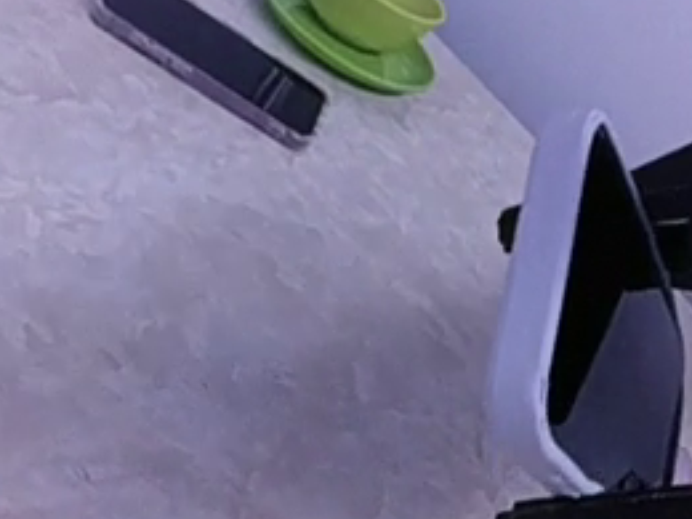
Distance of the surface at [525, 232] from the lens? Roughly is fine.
Roughly 7in.

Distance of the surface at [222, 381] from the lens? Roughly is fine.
Roughly 15in.

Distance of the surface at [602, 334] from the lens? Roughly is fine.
Roughly 9in.

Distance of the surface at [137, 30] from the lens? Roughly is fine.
Roughly 20in.

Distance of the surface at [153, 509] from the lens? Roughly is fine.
Roughly 12in.

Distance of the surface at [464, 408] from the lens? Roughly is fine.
Roughly 18in.

